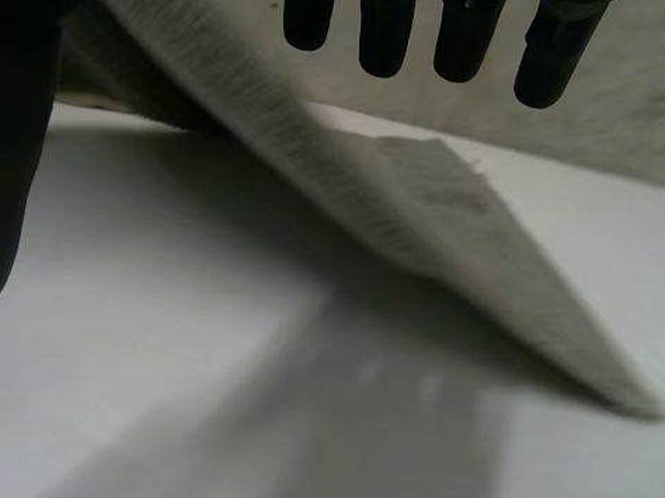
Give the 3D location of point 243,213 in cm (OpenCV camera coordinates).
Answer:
(-6.5, -2.5, 40.1)

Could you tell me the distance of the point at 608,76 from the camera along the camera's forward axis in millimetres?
559

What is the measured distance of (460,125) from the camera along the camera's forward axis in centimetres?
63.1

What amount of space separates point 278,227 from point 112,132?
0.185m

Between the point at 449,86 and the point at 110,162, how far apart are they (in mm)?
373

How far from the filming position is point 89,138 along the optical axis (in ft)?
1.477

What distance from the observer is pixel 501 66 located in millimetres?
594

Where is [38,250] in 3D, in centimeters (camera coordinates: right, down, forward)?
(-18.9, 0.1, 34.0)

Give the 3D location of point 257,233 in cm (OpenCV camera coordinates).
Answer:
(-5.3, -1.1, 38.5)

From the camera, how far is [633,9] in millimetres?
534

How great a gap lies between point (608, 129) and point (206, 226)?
0.420 metres

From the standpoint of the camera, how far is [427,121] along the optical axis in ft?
2.115

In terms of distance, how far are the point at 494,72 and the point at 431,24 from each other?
8.5 cm

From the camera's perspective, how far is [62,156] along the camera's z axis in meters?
0.424

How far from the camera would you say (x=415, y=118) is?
25.54 inches

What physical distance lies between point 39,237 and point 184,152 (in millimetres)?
145

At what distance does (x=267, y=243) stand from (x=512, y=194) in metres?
0.248

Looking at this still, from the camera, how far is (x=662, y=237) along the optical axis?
0.471m
